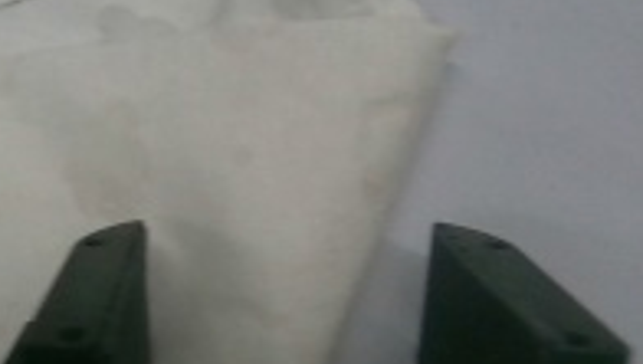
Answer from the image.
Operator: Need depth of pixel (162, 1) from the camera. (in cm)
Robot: 12.2 centimetres.
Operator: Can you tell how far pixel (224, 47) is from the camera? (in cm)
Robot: 11.9 centimetres.
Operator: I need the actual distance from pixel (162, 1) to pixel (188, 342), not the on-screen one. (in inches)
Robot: 2.3 inches.
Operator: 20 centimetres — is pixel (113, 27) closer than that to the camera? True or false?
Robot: True.
